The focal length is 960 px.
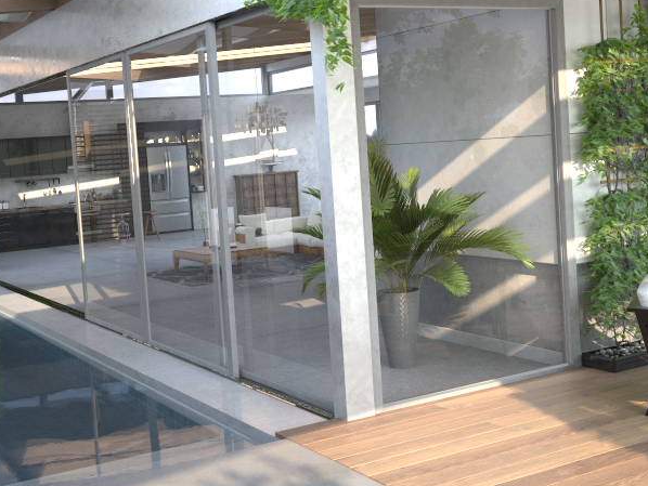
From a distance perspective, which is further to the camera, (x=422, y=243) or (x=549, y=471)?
(x=422, y=243)

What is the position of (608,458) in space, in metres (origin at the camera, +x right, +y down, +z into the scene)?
(1.47, 1.12, 5.14)

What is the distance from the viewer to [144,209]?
8655 millimetres

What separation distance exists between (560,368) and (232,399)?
2.35 metres

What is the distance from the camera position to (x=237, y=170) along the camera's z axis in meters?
7.17

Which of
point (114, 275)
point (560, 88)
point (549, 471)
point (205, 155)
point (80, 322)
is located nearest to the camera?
point (549, 471)

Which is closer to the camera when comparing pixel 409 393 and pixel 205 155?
pixel 409 393

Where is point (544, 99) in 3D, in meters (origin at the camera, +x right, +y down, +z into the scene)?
(1.55, -1.02, 6.84)

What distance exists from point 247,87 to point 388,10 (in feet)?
4.25

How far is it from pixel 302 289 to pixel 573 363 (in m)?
2.08

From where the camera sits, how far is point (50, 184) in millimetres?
20123

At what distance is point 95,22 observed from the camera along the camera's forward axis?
922cm

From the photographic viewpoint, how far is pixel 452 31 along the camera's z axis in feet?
20.9

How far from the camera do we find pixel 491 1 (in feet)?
21.3

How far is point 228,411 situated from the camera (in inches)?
256

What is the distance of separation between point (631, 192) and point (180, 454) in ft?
12.0

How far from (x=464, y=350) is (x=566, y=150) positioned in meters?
1.62

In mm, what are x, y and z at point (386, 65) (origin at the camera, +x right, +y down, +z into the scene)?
(397, -1134, 6117)

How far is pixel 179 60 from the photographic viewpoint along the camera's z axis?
25.1ft

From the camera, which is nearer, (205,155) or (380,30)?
(380,30)

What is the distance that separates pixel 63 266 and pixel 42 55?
18.8 feet

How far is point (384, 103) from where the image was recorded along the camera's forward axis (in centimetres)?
612

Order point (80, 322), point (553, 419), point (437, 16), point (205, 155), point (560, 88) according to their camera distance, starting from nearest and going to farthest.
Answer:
point (553, 419)
point (437, 16)
point (560, 88)
point (205, 155)
point (80, 322)
